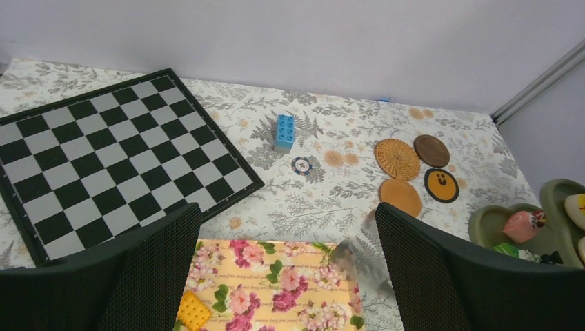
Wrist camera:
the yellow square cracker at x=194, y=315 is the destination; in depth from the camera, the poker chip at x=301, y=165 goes closer
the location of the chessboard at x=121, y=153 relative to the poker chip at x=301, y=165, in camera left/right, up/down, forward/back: 0.291 m left, 0.019 m up and 0.100 m back
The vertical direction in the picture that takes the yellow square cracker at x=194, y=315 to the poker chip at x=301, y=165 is up.
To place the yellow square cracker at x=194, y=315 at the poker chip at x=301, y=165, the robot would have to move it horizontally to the right in the image.
